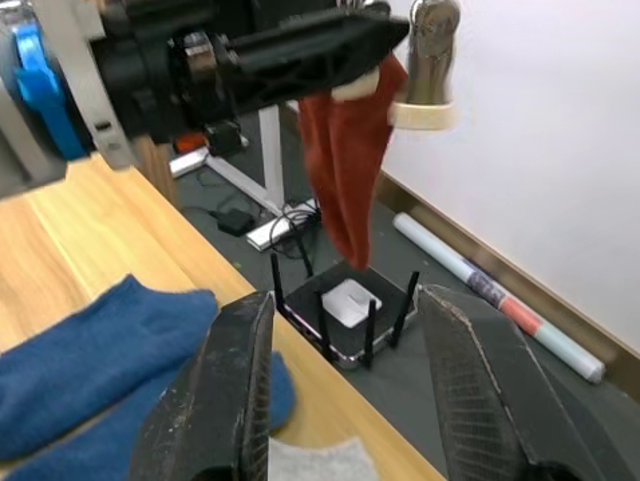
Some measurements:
deeper of the spot at pixel (438, 77) and the spot at pixel (117, 286): The spot at pixel (117, 286)
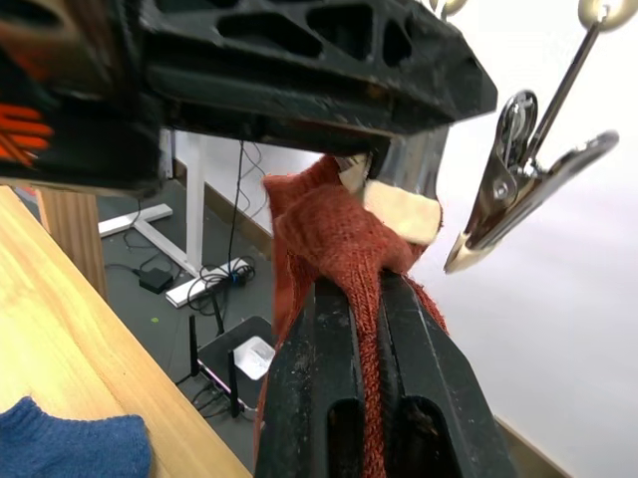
deeper of the spot at pixel (334, 135) and the spot at pixel (517, 180): The spot at pixel (517, 180)
